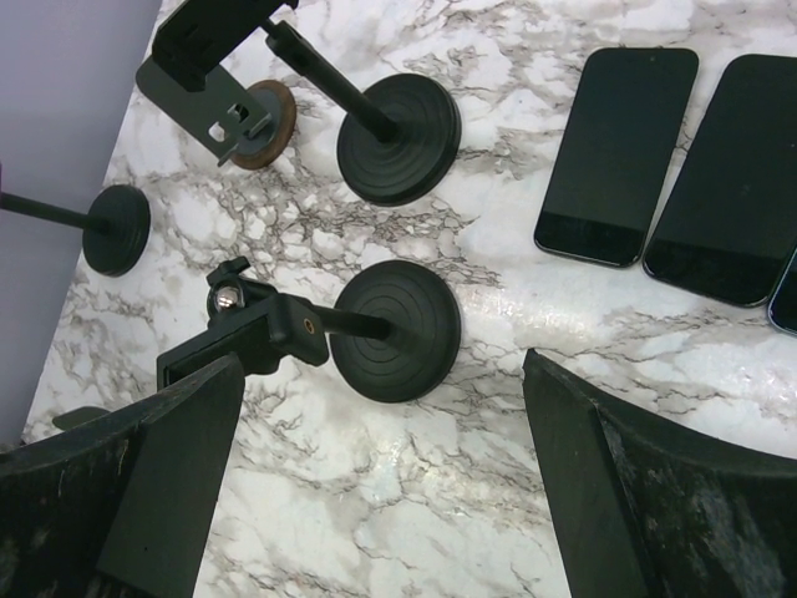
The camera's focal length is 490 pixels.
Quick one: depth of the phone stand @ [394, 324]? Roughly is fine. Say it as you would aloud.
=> thirty-seven centimetres
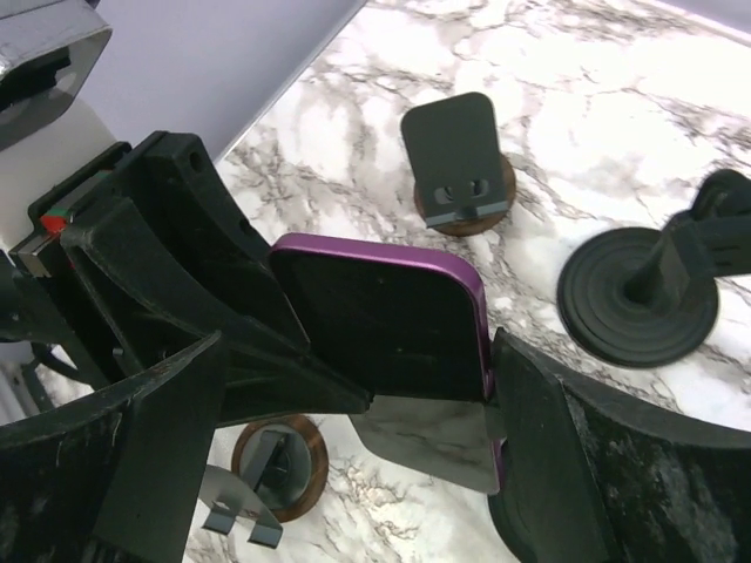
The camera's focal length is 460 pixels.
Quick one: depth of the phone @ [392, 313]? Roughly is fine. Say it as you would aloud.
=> fifteen centimetres
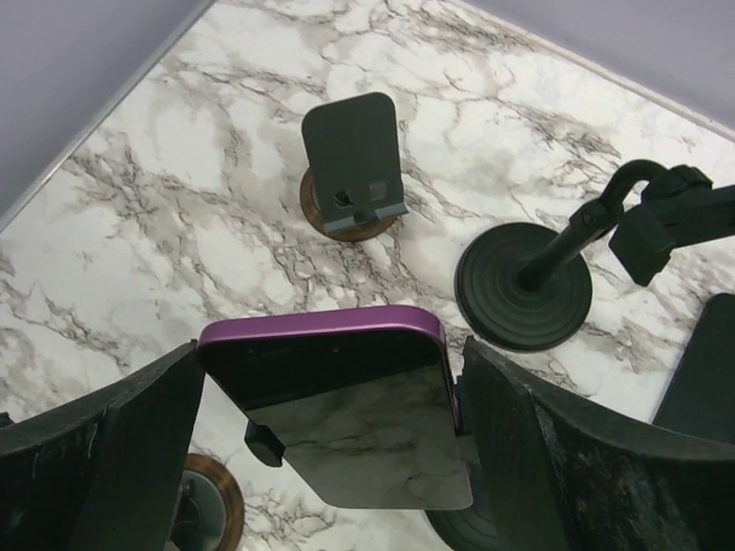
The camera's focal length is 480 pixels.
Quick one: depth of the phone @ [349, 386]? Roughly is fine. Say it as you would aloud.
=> fourteen centimetres
